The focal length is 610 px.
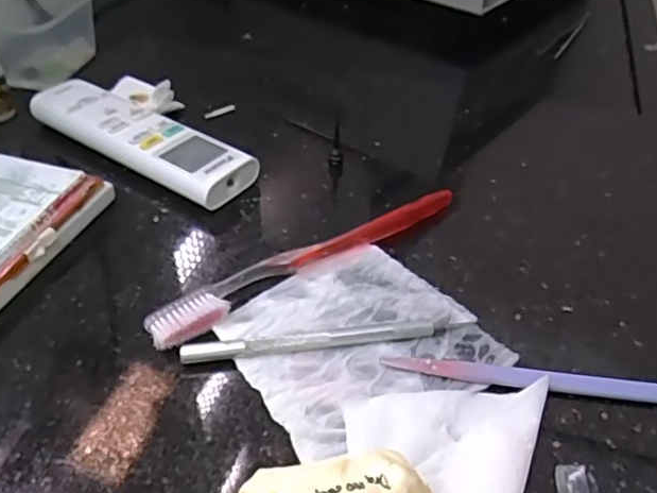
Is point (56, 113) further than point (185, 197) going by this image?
Yes

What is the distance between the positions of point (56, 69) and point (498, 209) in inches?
15.76

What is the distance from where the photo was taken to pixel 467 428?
0.810 feet

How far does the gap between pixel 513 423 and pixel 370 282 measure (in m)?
0.101

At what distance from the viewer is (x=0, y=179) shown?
335mm

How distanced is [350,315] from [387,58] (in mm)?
463

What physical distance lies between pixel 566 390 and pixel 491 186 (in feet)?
0.499

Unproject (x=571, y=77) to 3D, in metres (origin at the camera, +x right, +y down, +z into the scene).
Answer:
(0.248, -0.173, 0.621)

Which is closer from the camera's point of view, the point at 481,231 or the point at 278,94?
the point at 481,231

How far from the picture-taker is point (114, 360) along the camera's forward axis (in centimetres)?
27.4

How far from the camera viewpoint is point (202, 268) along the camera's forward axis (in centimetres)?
32.0

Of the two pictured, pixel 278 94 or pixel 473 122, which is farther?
pixel 278 94

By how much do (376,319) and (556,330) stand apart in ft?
0.283

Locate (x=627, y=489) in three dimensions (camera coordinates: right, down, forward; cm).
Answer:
(11.3, 9.2, 23.6)

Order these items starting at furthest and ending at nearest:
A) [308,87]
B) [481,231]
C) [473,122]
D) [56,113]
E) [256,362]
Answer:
[308,87], [473,122], [56,113], [481,231], [256,362]

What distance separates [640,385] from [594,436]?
0.116 ft

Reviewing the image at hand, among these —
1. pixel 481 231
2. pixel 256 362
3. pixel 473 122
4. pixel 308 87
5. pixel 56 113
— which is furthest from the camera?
pixel 308 87

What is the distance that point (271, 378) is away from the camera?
26.7 cm

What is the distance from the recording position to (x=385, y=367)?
10.71 inches

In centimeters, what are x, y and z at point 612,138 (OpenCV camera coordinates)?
(20.0, -7.6, 43.0)

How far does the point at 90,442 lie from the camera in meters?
0.243

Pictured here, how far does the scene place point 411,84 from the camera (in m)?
0.688

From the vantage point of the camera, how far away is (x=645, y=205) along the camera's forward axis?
14.64 inches
